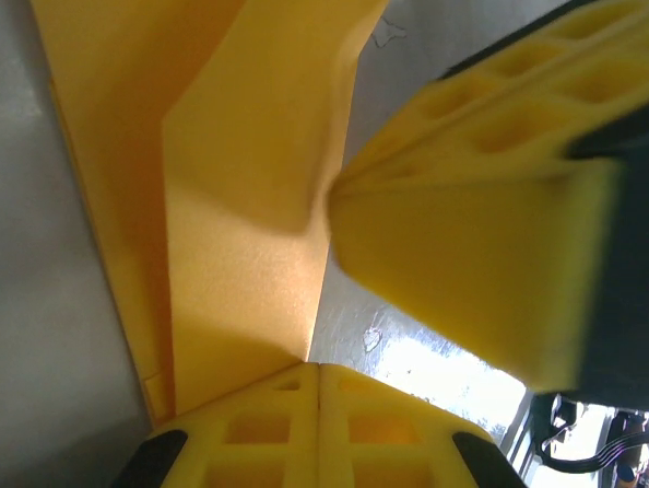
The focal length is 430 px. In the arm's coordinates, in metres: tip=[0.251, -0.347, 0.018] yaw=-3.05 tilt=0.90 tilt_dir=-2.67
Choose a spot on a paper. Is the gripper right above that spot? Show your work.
Paper: pixel (247, 182)
Spot straight below the gripper: (303, 379)
Offset right in the image ≈ -0.022 m
Offset up in the image ≈ 0.045 m
Image right, in the arm's axes = (cos(yaw), sin(yaw)) = (cos(-3.05), sin(-3.05)) = (-0.996, -0.091)
Image up, in the arm's axes = (-sin(yaw), cos(yaw)) = (0.091, -0.996)
Move = offset right × image right + offset up × image up = -0.022 × (-0.996, -0.091) + 0.045 × (0.091, -0.996) = (0.026, -0.043) m
Goal = tip + move = (0.251, -0.347) + (0.026, -0.043) = (0.277, -0.390) m
Distance to move = √(0.026² + (-0.043)²) = 0.050 m
Lined up (within 0.02 m)? 0.050 ≥ 0.02, so no
